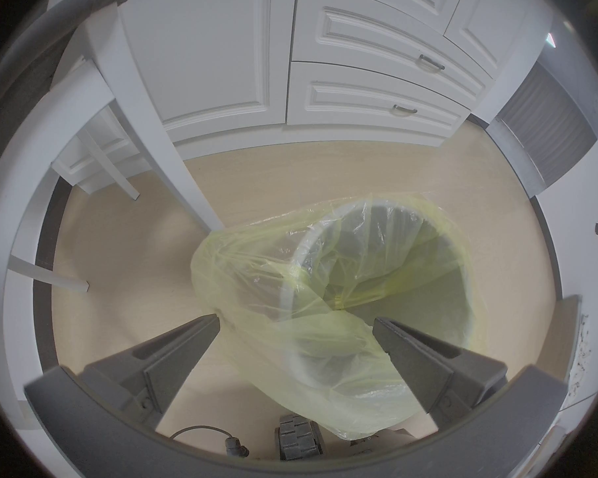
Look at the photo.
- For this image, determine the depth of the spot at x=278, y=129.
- ~45.3 cm
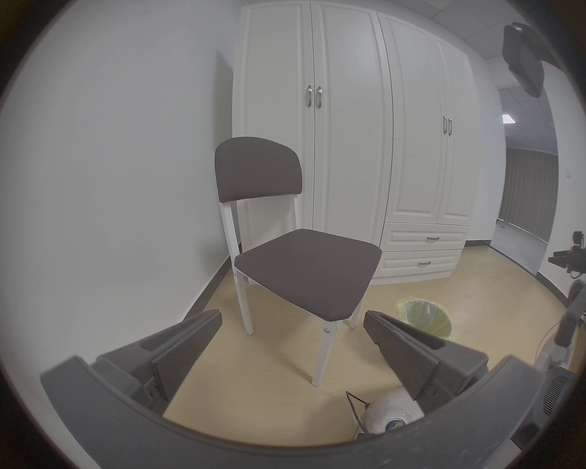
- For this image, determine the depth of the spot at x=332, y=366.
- ~50.5 cm
